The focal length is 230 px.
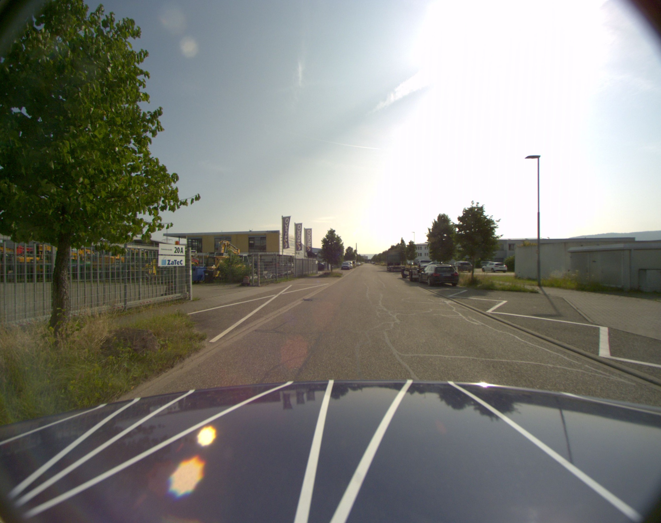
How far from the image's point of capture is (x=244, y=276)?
62.1ft

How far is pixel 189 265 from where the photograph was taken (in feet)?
30.2

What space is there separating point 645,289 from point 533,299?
5.32 m

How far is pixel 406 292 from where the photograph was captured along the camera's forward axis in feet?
47.3

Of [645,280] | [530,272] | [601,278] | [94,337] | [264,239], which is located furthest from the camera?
[264,239]

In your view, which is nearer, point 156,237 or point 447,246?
point 156,237

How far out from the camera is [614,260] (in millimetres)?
11324

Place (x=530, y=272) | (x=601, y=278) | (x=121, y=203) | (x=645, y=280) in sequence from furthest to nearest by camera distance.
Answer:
1. (x=530, y=272)
2. (x=601, y=278)
3. (x=645, y=280)
4. (x=121, y=203)

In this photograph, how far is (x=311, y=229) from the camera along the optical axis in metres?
29.5

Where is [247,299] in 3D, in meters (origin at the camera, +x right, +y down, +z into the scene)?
(-3.94, 1.64, 10.86)

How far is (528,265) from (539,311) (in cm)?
1733

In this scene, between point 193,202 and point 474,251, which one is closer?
point 193,202

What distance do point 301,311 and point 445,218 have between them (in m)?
19.4

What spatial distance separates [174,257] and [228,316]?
3.25 metres

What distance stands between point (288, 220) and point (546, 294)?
1865 centimetres

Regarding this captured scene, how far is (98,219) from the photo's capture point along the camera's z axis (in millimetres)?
3020

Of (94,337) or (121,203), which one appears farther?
(94,337)

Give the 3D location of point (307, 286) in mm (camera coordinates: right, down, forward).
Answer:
(-1736, 1617, 16590)

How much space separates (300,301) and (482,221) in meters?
12.3

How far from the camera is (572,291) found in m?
12.2

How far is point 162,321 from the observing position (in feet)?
18.5

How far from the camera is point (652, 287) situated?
1047 cm

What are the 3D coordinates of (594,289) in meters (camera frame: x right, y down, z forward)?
(13.33, 1.28, 11.77)
